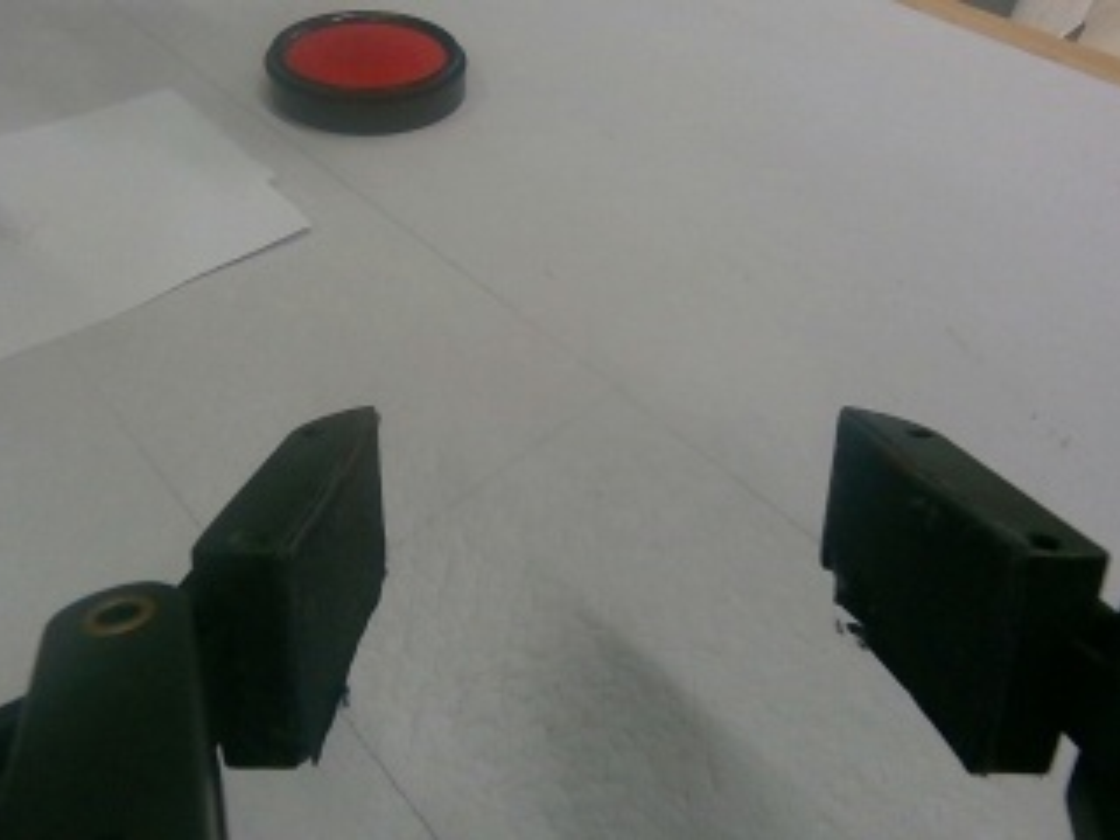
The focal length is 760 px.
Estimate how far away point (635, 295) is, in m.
0.206
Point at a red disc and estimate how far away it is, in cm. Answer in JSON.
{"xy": [355, 57], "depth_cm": 26.3}
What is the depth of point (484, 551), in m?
0.151
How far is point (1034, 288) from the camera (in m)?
0.221
